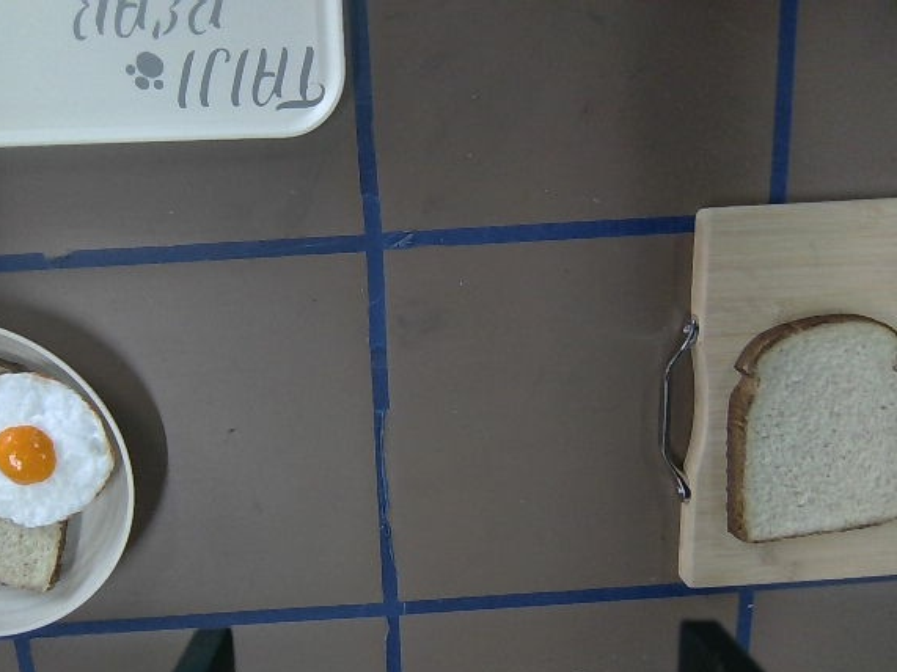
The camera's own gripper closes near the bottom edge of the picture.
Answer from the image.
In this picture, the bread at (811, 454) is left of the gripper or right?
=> right
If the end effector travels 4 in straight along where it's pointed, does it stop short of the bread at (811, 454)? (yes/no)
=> yes
